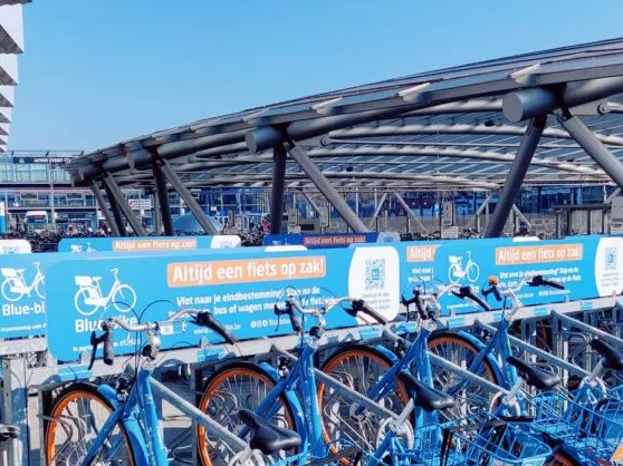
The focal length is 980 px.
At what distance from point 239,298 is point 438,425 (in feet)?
4.33

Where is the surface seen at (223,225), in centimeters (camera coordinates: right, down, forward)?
(-313, -24, 3531)

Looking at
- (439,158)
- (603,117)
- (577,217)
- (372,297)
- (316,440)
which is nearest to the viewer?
(316,440)

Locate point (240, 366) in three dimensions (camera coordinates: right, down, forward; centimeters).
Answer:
(-37, 70, 507)

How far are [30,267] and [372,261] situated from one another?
6.83 feet

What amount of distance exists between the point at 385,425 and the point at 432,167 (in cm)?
2527

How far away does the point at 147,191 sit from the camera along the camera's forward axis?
42190mm

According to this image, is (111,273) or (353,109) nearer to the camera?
(111,273)

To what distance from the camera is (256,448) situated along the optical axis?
130 inches

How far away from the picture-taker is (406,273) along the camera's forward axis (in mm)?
6495

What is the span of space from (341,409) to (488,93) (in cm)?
725

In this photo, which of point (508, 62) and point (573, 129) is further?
point (508, 62)

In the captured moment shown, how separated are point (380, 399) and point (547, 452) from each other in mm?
1212

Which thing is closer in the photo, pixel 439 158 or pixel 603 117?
pixel 603 117

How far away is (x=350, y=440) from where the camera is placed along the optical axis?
4950mm

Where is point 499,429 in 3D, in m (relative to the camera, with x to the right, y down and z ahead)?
(0.83, 0.87, 4.27)

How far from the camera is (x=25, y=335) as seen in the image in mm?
4577

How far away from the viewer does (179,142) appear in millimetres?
19682

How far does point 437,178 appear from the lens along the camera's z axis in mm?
31293

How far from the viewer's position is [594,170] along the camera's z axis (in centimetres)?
2752

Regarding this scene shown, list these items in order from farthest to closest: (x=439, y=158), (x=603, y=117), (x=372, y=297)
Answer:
(x=439, y=158) → (x=603, y=117) → (x=372, y=297)

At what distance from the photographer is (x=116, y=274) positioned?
4.54 meters

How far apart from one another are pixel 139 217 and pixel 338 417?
77.3 ft
